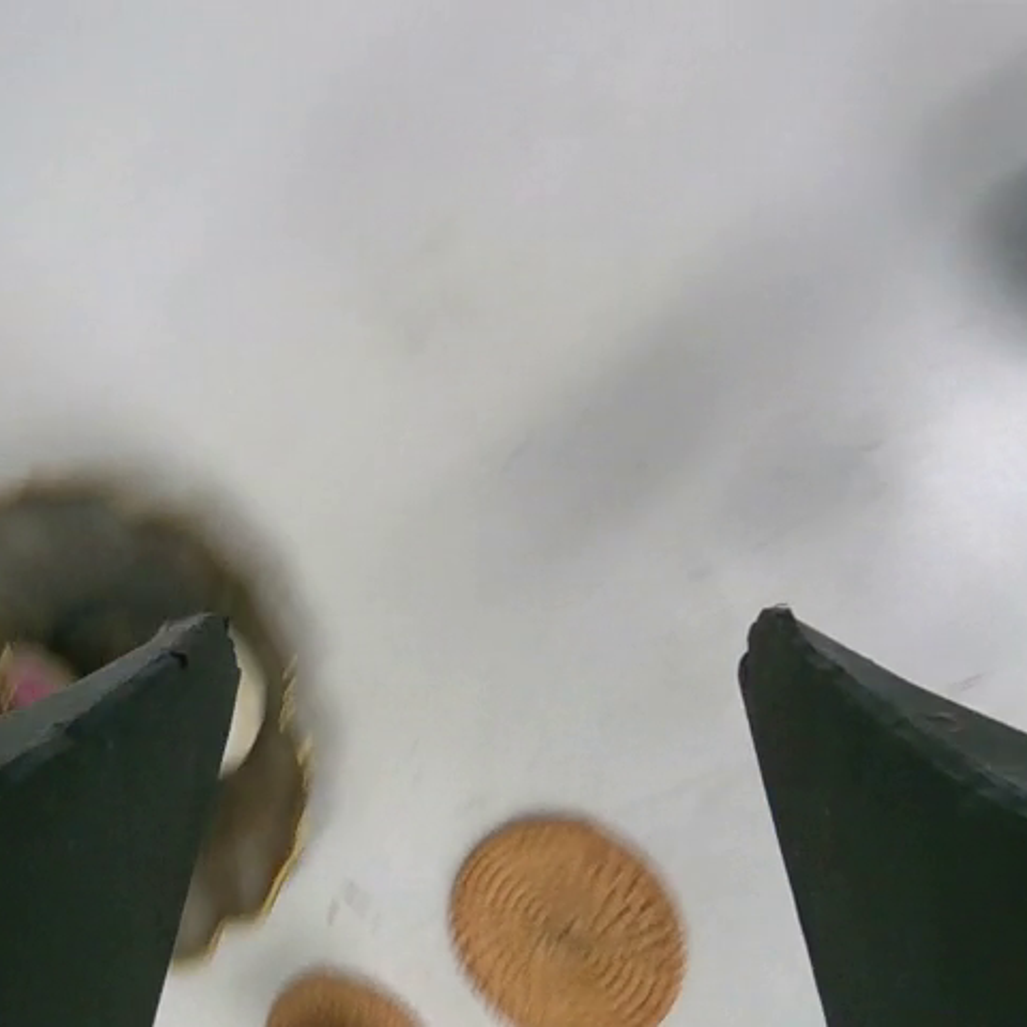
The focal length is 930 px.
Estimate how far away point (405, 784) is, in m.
0.435
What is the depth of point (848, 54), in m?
0.338
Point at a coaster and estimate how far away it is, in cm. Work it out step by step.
Location: (565, 929)
Edges: (452, 922), (679, 922)
Size in pixels = 679 − 452 = 227 px
True size ≈ 10.6 cm
Distance from the camera = focal length × true size / size in pixels = 930 × 10.6 / 227 = 43.4 cm
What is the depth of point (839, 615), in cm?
36.0
